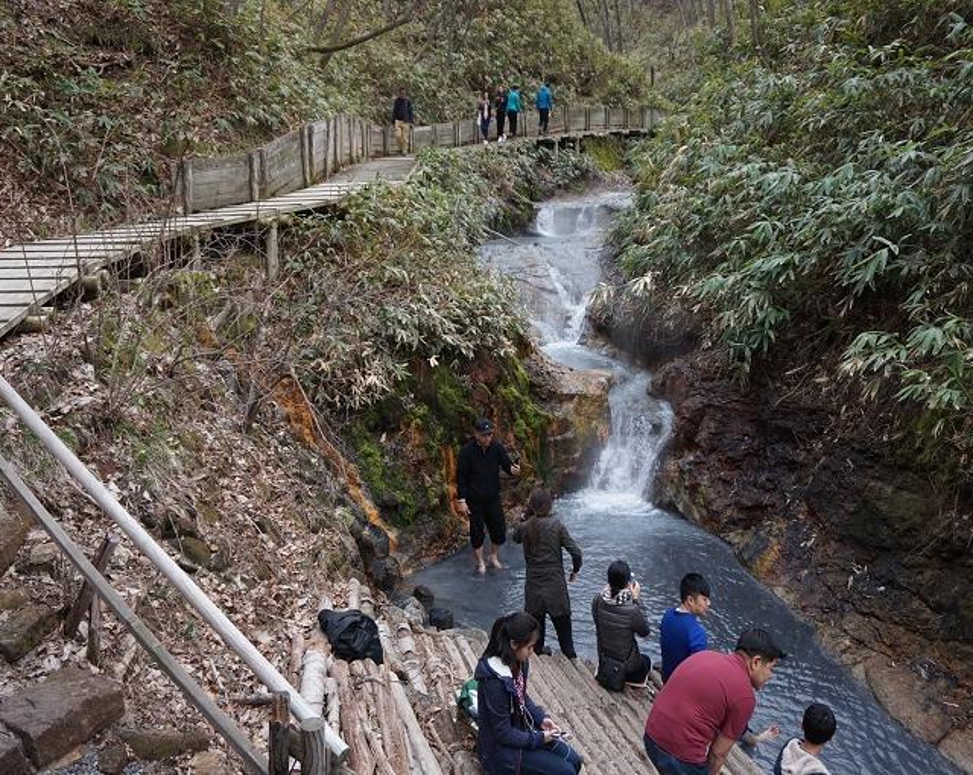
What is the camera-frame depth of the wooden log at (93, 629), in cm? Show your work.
Edges: (95, 593), (93, 665)
Actual size across the line of sight ≈ 38.7 cm
Apparent size = √((95 − 93)² + (665 − 593)²) = 72 px
Focal length ≈ 760 px
Distance = focal length × actual size ÷ apparent size = 760 × 38.7 ÷ 72 = 408.5 cm
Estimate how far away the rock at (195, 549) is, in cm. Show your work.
Edges: (180, 551), (211, 551)
Actual size across the line of sight ≈ 23.8 cm
Apparent size = 211 − 180 = 31 px
Distance = focal length × actual size ÷ apparent size = 760 × 23.8 ÷ 31 = 583.5 cm
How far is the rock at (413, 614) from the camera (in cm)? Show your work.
Edges: (406, 600), (426, 626)
Actual size across the line of sight ≈ 34.0 cm
Apparent size = √((426 − 406)² + (626 − 600)²) = 33 px
Distance = focal length × actual size ÷ apparent size = 760 × 34.0 ÷ 33 = 783.0 cm
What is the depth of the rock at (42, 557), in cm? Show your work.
Edges: (26, 558), (60, 558)
Actual size across the line of sight ≈ 20.0 cm
Apparent size = 60 − 26 = 34 px
Distance = focal length × actual size ÷ apparent size = 760 × 20.0 ÷ 34 = 447.1 cm
